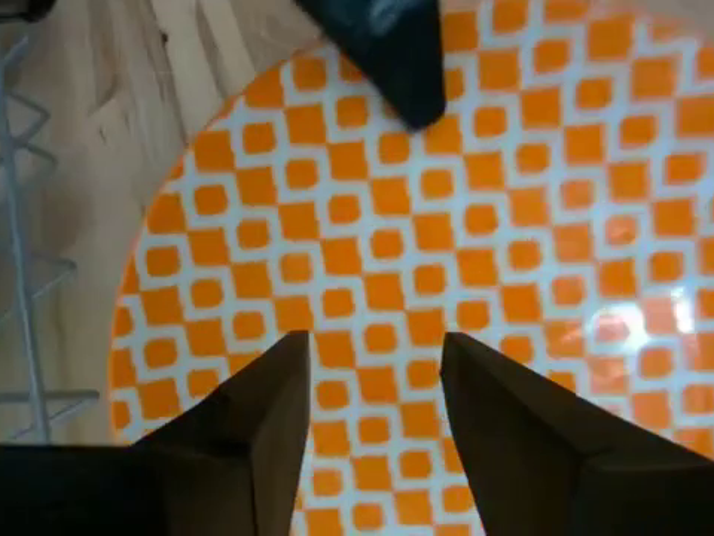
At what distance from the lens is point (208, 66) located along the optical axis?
28.4cm

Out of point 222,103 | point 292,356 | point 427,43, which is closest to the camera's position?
point 292,356

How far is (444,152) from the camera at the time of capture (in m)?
0.167

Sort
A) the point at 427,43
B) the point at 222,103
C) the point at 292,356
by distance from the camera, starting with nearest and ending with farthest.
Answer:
1. the point at 292,356
2. the point at 427,43
3. the point at 222,103

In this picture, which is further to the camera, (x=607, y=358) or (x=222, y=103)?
(x=222, y=103)

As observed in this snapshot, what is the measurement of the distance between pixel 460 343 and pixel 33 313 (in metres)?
0.307

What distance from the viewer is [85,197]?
12.00 inches

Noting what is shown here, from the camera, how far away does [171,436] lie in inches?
2.34

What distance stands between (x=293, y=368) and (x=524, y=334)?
0.107 metres

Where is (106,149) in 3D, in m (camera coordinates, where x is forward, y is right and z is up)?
(0.306, -0.166, 0.078)

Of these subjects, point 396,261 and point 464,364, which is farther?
point 396,261

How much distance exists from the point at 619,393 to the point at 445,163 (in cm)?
9.2

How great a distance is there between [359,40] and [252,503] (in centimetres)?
11.9

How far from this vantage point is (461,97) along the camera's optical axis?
6.46 inches

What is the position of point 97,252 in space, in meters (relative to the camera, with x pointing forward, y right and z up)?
(0.291, -0.164, 0.010)

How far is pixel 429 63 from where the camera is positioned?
0.143 meters

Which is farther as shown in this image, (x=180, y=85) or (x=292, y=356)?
(x=180, y=85)

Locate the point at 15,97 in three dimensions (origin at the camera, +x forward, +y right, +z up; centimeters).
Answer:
(35.3, -26.6, 13.3)

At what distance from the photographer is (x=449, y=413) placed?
3.83 inches

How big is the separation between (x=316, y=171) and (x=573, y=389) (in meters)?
0.112

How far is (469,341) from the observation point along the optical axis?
0.101 meters

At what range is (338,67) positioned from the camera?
161 millimetres

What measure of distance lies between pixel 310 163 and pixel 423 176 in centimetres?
3.9
